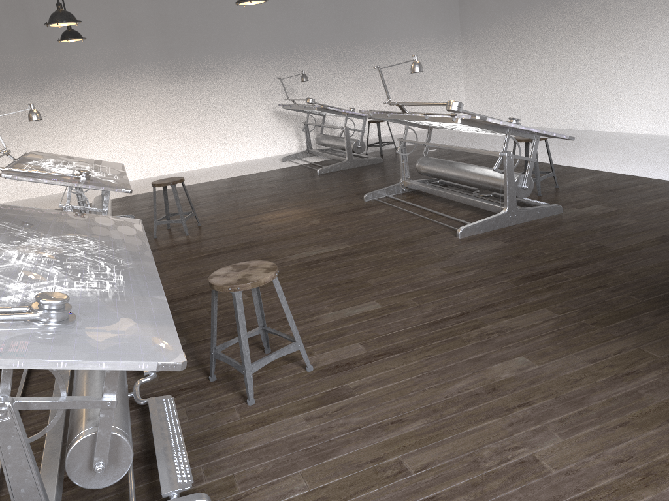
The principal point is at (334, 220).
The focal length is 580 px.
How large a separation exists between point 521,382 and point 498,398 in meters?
0.16

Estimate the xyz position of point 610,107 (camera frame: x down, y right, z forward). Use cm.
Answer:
(-160, 391, 820)

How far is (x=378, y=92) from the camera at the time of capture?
10766 millimetres

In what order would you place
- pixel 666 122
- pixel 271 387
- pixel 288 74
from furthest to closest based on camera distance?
pixel 288 74
pixel 666 122
pixel 271 387

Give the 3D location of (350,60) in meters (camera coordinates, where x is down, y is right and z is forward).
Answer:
(-2.89, 0.29, 10.44)

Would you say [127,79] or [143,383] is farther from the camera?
[127,79]

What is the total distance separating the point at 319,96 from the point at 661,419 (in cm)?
892

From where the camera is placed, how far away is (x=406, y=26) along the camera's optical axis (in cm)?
1071

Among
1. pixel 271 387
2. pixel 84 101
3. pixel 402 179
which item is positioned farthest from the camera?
pixel 84 101

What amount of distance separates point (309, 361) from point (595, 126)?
7.33 metres

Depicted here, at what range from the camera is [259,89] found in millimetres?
9949

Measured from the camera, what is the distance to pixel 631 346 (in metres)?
2.57

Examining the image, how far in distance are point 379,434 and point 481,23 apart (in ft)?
31.9

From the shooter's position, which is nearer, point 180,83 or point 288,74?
point 180,83

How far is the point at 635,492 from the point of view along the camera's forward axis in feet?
5.76

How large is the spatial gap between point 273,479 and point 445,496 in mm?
590

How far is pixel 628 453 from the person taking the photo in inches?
75.6

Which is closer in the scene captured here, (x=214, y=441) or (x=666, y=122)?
(x=214, y=441)

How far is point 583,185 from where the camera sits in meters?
5.46

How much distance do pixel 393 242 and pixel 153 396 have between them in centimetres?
232

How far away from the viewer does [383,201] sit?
5.85 metres

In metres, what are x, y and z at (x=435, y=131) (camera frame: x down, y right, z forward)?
(-1.66, 1.88, 10.78)

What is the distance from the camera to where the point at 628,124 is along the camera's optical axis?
7.98 m
